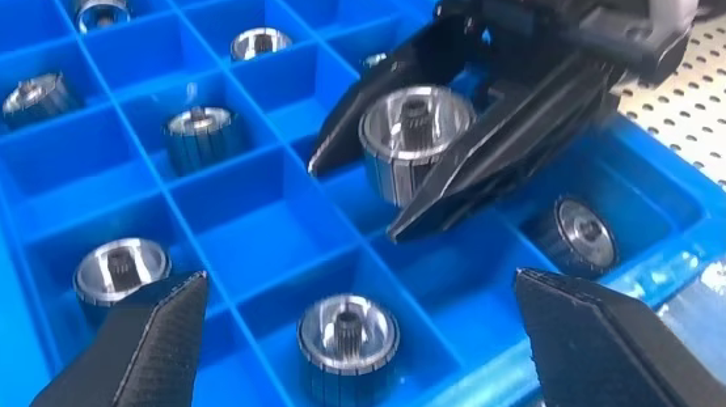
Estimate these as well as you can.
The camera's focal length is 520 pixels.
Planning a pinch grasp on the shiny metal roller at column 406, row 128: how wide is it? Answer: Looks like 3.8 cm.
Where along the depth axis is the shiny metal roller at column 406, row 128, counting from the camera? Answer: I'd say 16.2 cm.
